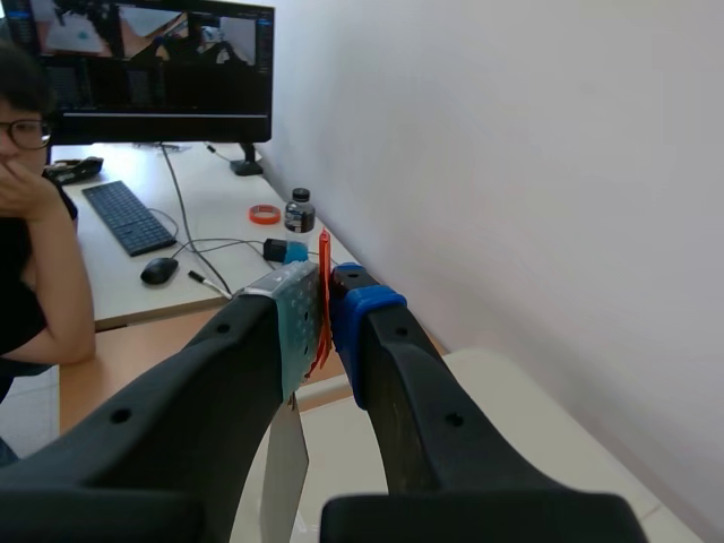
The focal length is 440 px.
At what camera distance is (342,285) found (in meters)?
0.11

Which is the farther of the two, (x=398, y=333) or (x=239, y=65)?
(x=239, y=65)

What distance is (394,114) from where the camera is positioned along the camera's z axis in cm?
96.5

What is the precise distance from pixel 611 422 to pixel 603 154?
1.282 ft

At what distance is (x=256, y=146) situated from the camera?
1.71m

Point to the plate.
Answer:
(284, 476)

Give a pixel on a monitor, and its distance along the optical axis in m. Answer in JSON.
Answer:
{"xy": [160, 68], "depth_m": 1.149}

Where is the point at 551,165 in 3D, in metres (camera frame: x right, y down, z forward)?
(0.275, -0.155, 0.663)

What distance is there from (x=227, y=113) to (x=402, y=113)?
0.60m

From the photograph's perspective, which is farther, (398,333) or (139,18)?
(139,18)

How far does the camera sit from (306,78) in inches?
50.95

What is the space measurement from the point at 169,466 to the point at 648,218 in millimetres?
632

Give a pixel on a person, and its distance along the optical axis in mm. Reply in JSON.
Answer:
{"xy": [28, 273], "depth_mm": 730}

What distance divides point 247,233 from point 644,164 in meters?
0.95

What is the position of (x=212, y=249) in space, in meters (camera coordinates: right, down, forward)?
(-0.396, -0.049, 1.120)

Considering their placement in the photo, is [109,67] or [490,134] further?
[109,67]

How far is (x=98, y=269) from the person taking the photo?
992 mm

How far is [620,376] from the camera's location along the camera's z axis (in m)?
0.63

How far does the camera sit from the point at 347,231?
1241 mm

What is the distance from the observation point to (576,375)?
0.69 meters
